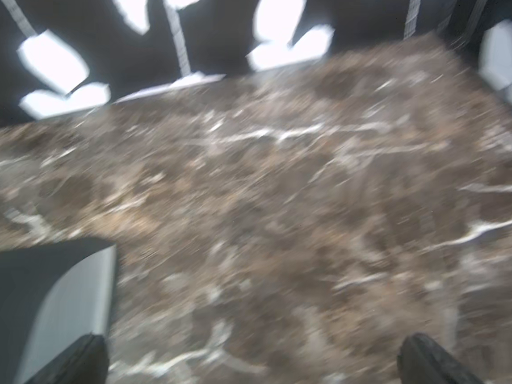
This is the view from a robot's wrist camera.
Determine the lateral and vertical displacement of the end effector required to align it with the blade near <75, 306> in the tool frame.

15.8cm left, then 13.4cm down

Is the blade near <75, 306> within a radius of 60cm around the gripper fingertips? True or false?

true

